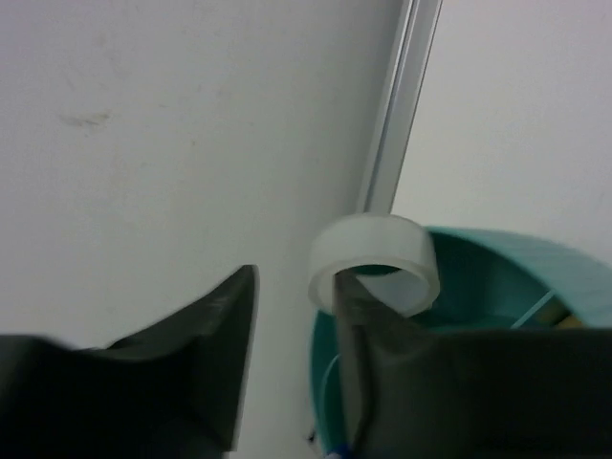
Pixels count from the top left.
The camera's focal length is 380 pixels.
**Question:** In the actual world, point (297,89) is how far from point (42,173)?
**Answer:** The actual distance between point (297,89) and point (42,173) is close to 19.1 centimeters.

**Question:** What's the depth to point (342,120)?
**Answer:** From the viewpoint of this photo, point (342,120) is 33.5 centimeters away.

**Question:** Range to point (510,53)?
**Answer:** Point (510,53) lies at roughly 21.6 centimeters from the camera.

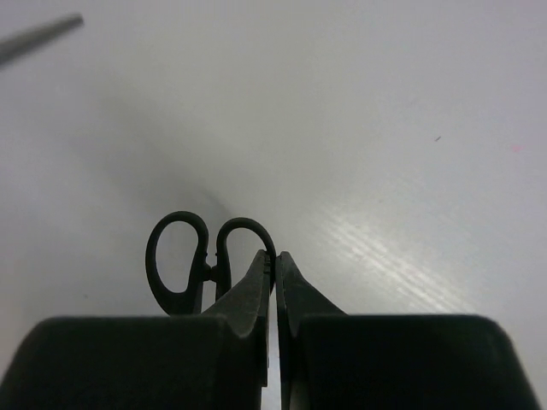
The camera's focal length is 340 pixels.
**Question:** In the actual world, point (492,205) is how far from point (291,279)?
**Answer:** The actual distance between point (492,205) and point (291,279) is close to 17.0 centimeters.

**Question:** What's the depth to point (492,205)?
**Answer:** From the viewpoint of this photo, point (492,205) is 21.1 centimeters away.

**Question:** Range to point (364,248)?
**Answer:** Point (364,248) lies at roughly 21.1 centimeters from the camera.

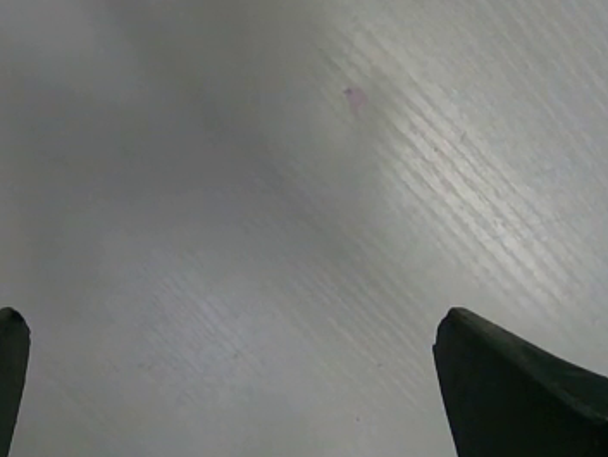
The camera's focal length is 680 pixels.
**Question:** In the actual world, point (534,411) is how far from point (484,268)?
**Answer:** The actual distance between point (534,411) and point (484,268) is close to 16.6 centimeters.

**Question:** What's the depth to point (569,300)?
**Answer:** From the viewpoint of this photo, point (569,300) is 27.0 centimeters away.

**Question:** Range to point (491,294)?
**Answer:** Point (491,294) lies at roughly 26.9 centimeters from the camera.

